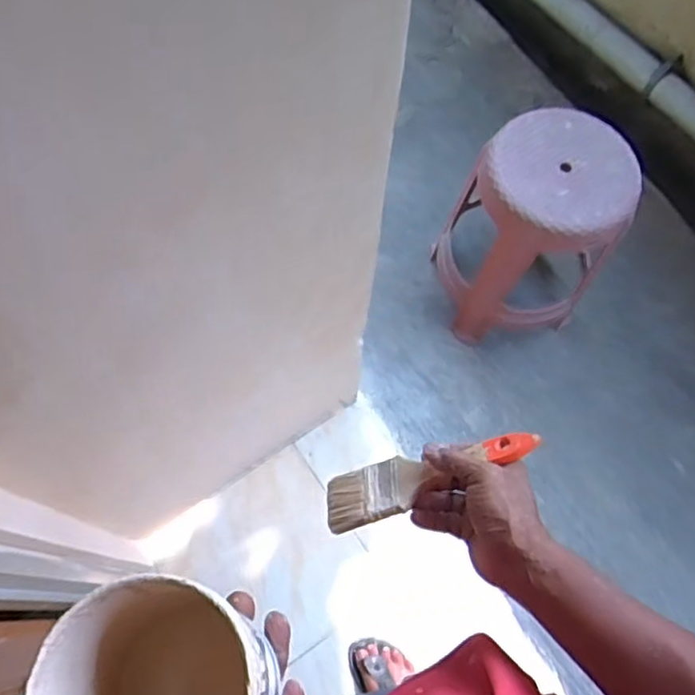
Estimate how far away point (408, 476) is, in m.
0.583
